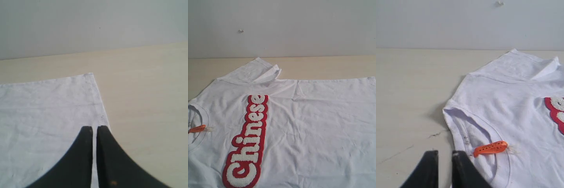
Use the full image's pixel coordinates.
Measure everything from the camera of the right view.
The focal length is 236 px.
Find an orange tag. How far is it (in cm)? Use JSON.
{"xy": [489, 148], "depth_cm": 34.5}
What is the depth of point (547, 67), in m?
0.58
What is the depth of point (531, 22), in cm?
64.1
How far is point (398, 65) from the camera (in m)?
0.59
